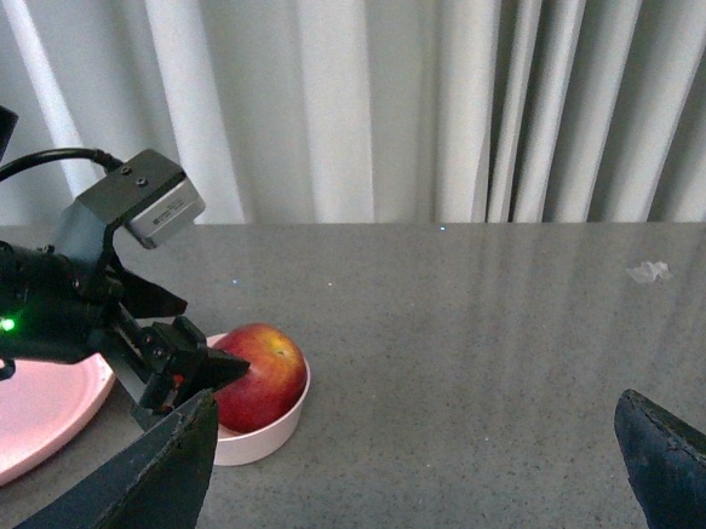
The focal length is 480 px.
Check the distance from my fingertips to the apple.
about 278 millimetres

